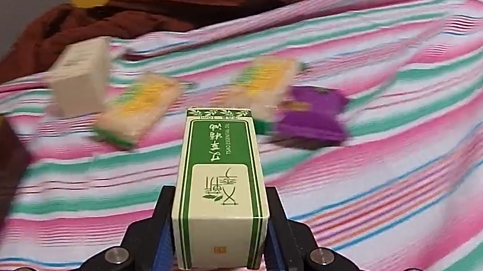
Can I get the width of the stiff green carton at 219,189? around 3.0 cm
